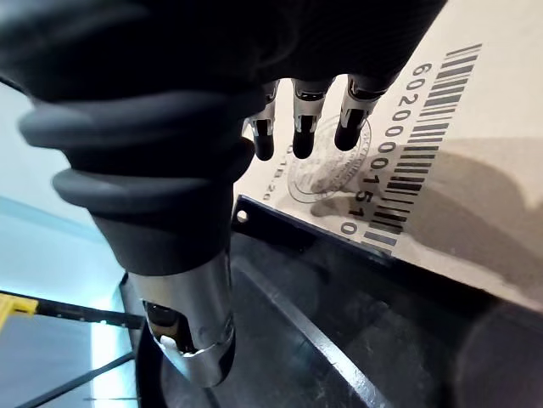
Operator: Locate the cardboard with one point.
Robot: (458, 213)
